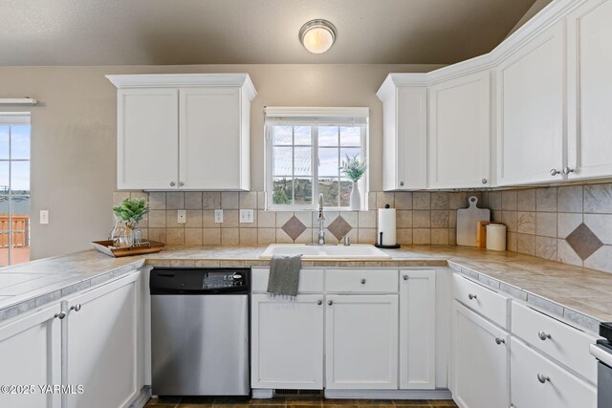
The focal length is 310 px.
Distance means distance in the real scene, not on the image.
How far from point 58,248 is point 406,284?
2750mm

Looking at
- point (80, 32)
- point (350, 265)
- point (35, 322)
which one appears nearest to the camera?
point (35, 322)

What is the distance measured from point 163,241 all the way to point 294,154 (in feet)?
4.29

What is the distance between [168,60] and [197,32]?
0.42 meters

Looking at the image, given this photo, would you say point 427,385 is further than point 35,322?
Yes

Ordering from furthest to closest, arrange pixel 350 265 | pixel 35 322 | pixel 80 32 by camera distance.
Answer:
pixel 80 32 → pixel 350 265 → pixel 35 322

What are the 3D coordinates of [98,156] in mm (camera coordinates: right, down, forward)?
(-1724, -396, 2529)

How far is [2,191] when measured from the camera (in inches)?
101

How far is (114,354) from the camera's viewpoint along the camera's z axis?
1.58 metres

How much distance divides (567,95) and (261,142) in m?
1.93

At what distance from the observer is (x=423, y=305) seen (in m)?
1.85

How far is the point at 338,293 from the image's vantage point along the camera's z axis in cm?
185

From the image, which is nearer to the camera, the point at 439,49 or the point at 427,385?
the point at 427,385

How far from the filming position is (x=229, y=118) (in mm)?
2152

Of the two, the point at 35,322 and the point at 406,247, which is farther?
the point at 406,247

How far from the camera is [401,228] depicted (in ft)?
8.25

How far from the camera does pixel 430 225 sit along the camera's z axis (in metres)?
2.51

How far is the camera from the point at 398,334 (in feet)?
6.06

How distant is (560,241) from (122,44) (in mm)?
3287

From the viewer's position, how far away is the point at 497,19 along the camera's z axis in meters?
2.19

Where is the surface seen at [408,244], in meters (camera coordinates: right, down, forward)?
(0.84, 0.33, 2.49)

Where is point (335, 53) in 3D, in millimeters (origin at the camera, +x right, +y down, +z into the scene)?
(230, -1194, 2412)

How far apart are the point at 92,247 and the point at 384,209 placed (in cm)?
239
